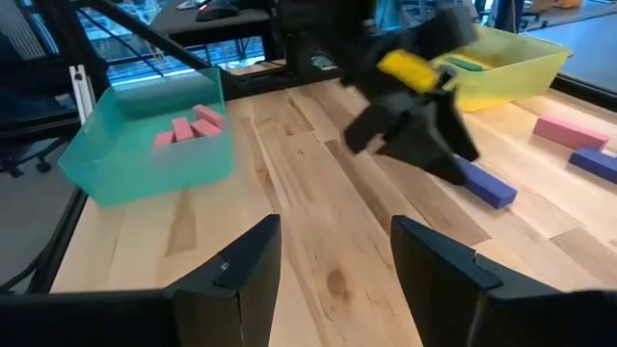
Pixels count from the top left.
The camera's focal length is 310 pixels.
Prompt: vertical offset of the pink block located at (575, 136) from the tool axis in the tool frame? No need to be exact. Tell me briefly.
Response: The gripper should go 35 mm down.

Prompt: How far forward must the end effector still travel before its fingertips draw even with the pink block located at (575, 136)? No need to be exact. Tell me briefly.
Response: 278 mm more.

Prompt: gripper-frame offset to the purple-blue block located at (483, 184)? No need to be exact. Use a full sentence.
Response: You'd move 167 mm to the right, 71 mm down and 209 mm forward.

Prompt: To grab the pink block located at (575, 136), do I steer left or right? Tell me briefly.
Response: Should be right.

